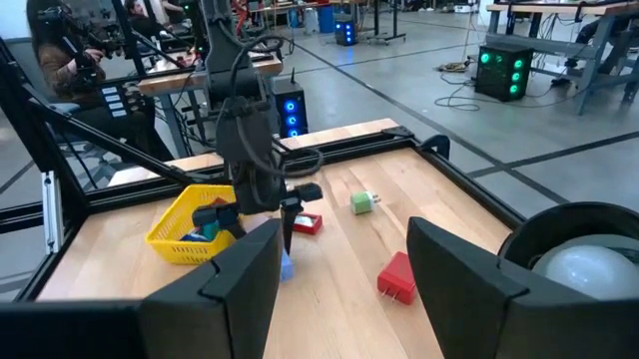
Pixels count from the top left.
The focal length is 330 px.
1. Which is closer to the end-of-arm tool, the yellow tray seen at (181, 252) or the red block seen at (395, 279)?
red block
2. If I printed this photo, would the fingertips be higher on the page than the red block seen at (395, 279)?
yes
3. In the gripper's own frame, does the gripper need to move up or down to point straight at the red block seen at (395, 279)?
down
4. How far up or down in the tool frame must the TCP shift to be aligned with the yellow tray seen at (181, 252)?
22.3 cm down
